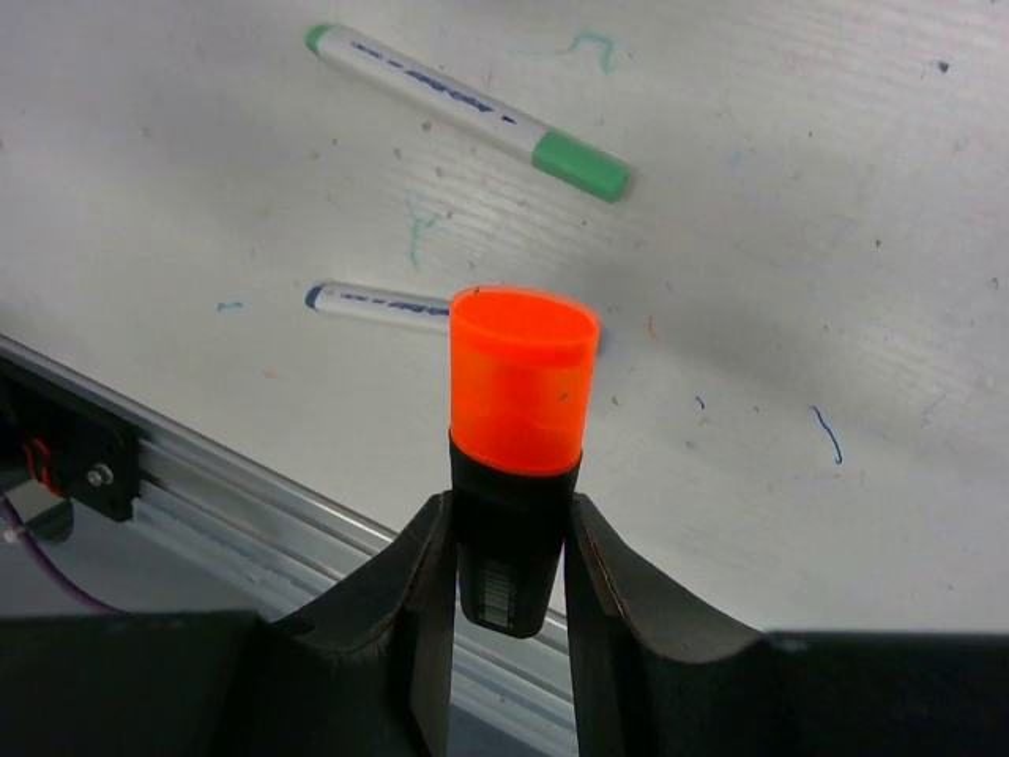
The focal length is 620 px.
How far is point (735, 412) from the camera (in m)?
0.225
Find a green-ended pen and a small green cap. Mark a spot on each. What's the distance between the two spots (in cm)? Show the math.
Green-ended pen: pixel (489, 119), depth ≈ 20.7 cm
Small green cap: pixel (562, 156), depth ≈ 20.3 cm
Difference in the image plane ≈ 2.8 cm
Depth difference = 20.7 − 20.3 = 0.4 cm
Total distance = √(difference in the image plane² + depth difference²) = √(2.8² + 0.4²) = 2.8 cm
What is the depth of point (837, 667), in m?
0.033
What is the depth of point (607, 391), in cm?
24.0
